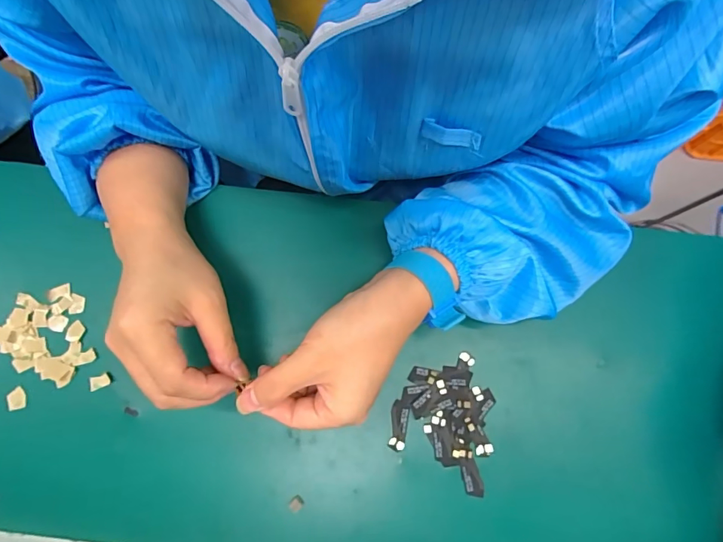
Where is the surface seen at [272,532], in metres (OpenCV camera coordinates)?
(-0.067, 0.198, 0.325)

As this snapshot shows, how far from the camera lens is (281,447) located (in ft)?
1.123

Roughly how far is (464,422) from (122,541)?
0.279 m

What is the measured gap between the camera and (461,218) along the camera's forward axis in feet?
0.971

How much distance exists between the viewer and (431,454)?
34.1cm

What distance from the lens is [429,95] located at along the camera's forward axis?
10.29 inches

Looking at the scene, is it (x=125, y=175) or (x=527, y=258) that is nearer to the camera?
(x=527, y=258)

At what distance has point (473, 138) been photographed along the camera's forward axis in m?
0.271

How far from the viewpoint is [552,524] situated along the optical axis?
12.80 inches

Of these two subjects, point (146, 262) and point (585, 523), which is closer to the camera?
point (146, 262)

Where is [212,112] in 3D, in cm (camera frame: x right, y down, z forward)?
(-10.2, -10.8, 29.2)

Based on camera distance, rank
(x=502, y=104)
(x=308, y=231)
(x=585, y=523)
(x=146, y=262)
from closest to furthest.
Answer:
(x=502, y=104)
(x=146, y=262)
(x=585, y=523)
(x=308, y=231)

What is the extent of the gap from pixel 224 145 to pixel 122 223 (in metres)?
0.097

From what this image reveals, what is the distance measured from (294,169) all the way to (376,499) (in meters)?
0.262

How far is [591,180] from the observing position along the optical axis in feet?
0.993

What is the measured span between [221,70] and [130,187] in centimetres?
12.5

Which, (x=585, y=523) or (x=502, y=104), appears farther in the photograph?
(x=585, y=523)

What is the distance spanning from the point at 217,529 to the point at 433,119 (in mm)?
338

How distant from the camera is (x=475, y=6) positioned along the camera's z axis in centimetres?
21.6

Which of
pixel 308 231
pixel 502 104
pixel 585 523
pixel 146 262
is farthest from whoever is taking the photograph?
pixel 308 231

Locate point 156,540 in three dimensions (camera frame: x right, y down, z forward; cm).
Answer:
(-15.7, 20.6, 32.7)

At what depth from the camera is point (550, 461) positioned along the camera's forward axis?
33.7cm

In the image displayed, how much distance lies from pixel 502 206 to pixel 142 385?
274 millimetres
